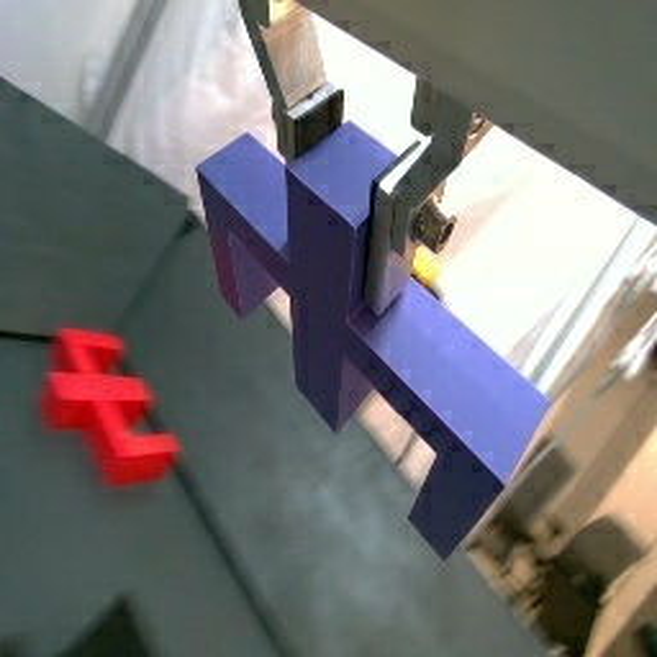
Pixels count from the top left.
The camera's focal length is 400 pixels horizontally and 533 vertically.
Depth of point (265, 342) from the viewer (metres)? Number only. 0.562
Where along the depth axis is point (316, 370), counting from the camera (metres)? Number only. 0.179
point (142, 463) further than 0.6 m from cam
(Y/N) N
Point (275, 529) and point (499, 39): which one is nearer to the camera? point (499, 39)
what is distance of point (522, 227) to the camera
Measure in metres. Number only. 0.531
